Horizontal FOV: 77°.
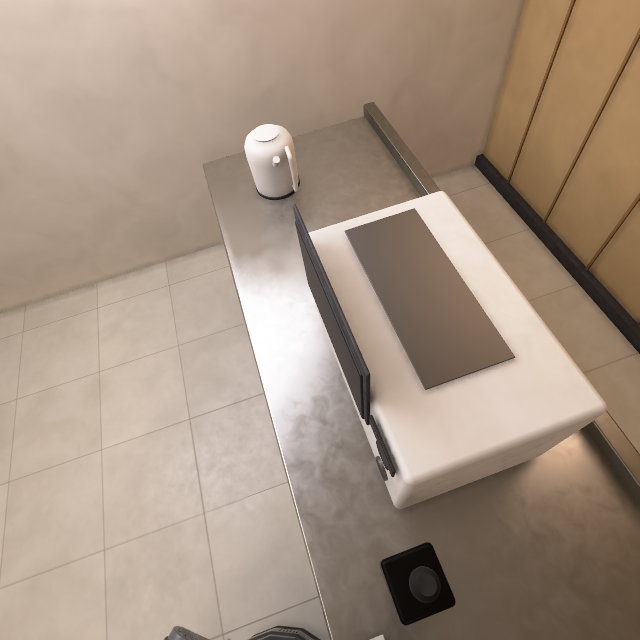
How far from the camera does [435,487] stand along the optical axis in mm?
950

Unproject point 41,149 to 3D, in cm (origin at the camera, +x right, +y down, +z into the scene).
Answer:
(-141.4, -86.5, 204.6)

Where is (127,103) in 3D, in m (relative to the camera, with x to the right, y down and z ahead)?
(-0.956, -1.075, 2.002)

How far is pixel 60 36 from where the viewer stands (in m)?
1.716

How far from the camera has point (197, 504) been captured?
2.008 metres

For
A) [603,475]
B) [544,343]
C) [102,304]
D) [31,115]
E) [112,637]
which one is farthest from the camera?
[102,304]

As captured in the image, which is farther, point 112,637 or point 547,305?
point 547,305

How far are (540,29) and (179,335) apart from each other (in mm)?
2691

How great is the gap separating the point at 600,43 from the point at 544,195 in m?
0.845

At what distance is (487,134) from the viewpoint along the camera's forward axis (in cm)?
289.6

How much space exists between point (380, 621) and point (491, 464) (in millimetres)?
490

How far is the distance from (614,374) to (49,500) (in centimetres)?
303.5

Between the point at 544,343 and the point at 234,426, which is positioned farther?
the point at 234,426

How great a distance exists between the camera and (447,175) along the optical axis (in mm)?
3063

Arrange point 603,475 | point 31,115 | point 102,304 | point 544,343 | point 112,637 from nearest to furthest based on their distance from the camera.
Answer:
point 544,343 → point 603,475 → point 112,637 → point 31,115 → point 102,304

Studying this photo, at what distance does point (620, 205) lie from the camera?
205.7 cm

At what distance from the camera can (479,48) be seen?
2.355 m

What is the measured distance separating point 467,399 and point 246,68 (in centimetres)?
198.9

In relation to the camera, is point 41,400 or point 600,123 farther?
point 41,400

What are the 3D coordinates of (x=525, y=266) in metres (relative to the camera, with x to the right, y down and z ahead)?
(1.302, -0.339, 2.554)

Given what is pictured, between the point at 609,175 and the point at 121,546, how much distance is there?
10.011ft

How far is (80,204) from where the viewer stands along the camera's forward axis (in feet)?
7.702

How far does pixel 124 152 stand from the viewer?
2189mm
